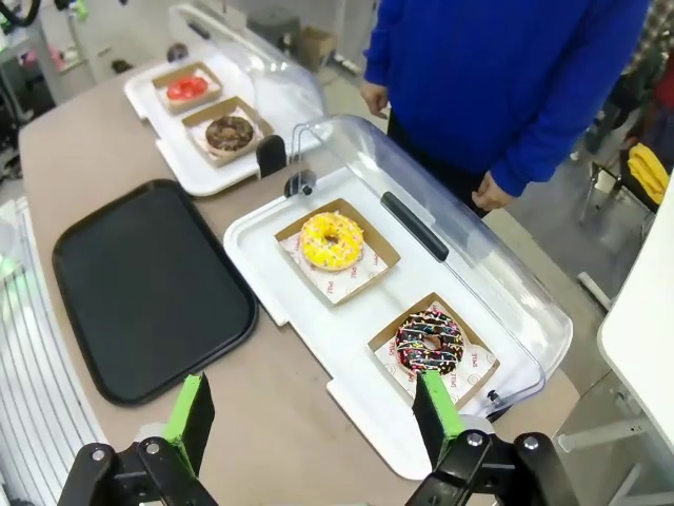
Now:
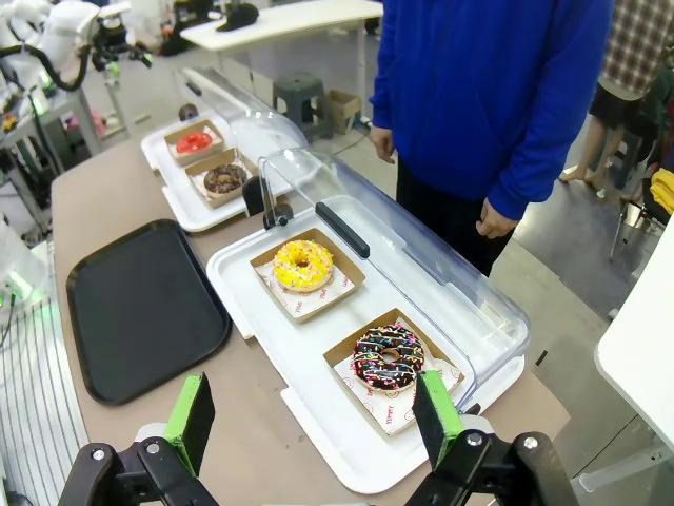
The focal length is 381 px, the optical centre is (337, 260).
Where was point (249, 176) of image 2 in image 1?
[258, 132]
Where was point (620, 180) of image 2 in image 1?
[594, 145]
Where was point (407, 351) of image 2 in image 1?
[449, 339]
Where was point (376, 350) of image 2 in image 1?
[420, 338]
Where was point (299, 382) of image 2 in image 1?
[342, 371]
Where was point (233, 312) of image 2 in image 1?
[262, 294]
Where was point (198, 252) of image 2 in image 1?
[208, 221]
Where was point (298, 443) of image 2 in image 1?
[345, 433]
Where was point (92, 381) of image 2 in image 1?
[102, 378]
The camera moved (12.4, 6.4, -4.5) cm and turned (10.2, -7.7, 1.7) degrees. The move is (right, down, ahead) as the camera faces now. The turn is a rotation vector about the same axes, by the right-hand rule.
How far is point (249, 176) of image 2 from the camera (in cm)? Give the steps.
In image 1: (258, 132)
Lens distortion: too large to triangulate
Depth ≈ 78.5 cm
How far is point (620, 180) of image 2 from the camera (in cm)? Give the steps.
In image 1: (594, 145)
Lens distortion: too large to triangulate
Depth ≈ 208.1 cm
